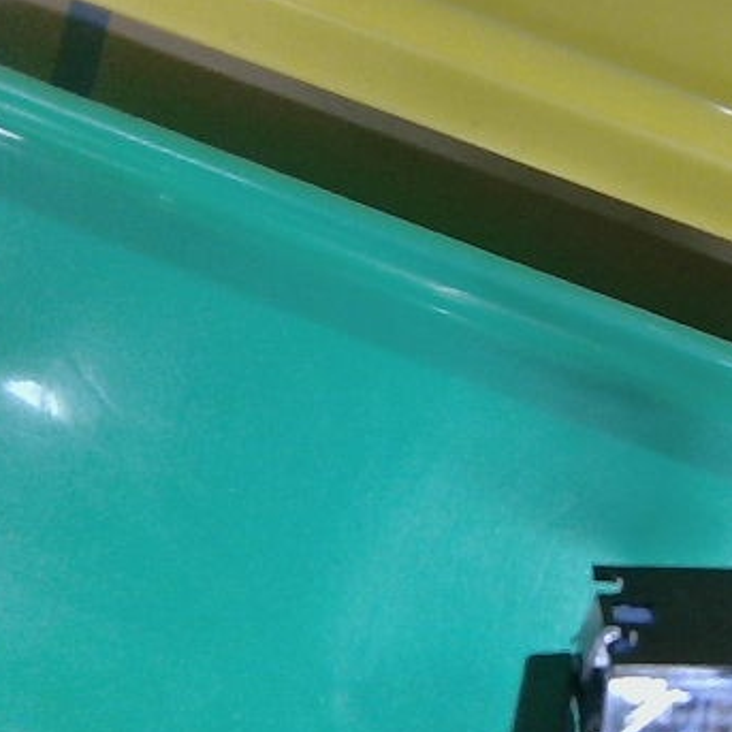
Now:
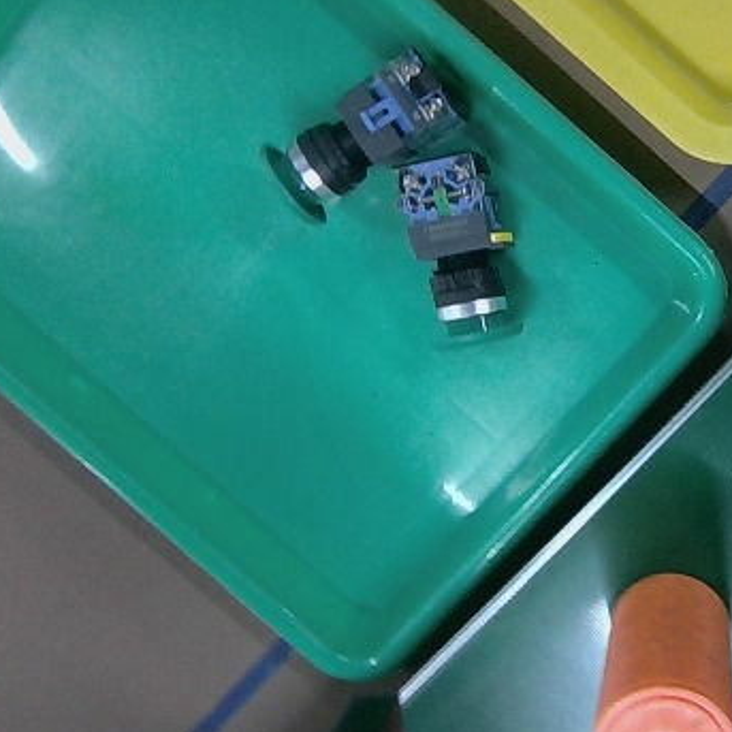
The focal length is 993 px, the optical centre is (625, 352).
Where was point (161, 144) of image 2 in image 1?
[122, 623]
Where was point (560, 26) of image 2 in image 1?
[716, 215]
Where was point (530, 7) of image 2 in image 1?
[648, 202]
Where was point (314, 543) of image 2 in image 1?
out of view
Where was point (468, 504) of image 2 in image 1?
out of view
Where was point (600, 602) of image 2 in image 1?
out of view
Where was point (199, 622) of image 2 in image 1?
out of view
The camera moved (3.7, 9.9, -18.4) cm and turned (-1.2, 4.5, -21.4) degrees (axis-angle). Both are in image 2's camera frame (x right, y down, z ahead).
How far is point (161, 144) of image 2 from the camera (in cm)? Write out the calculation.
Match in image 1: (122, 623)
Lens distortion: small
Without the rotation = (122, 623) rotated by (1.2, -4.5, 21.4) degrees = (-41, 388)
Disparity in y = 388 - 144 = 244 px
Pixels from centre = 388 - 352 = 36 px
Depth = (focal length × move down - pixels from centre × move ahead) / disparity = (993 × 9.9 - 36 × (-18.4)) / 244 = (9830.7 - (-662.4)) / 244 = 10493.1 / 244 = 43.0 cm
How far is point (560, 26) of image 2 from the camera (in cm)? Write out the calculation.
Match in image 1: (716, 215)
Lens distortion: small
Without the rotation = (716, 215) rotated by (1.2, -4.5, 21.4) degrees = (687, 223)
Disparity in y = 223 - 26 = 197 px
Pixels from centre = 223 - 352 = -129 px
Depth = (focal length × move down - pixels from centre × move ahead) / disparity = (993 × 9.9 - (-129) × (-18.4)) / 197 = (9830.7 - 2373.6) / 197 = 7457.1 / 197 = 37.9 cm
